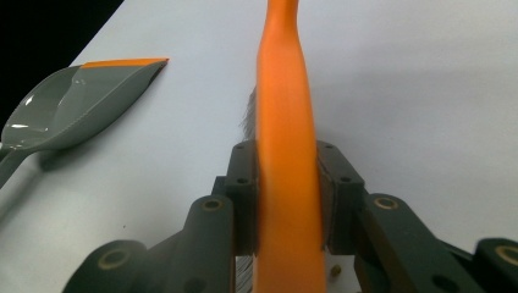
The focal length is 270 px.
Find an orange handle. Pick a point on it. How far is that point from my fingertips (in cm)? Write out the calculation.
Where the fingertips would meet: pixel (279, 166), depth ≈ 11.2 cm
Orange handle: pixel (288, 263), depth ≈ 7.4 cm
Forward = object depth - fingertip depth = 7.4 - 11.2 = -3.8 cm
Right of the fingertips ≈ 0.0 cm
Down from the fingertips ≈ 2.5 cm
Straight-line distance = √(forward² + right² + down²) = √((-3.8)² + 0.0² + 2.5²) = 4.5 cm
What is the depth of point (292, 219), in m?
0.08
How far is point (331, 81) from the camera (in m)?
0.18
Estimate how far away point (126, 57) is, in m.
0.34
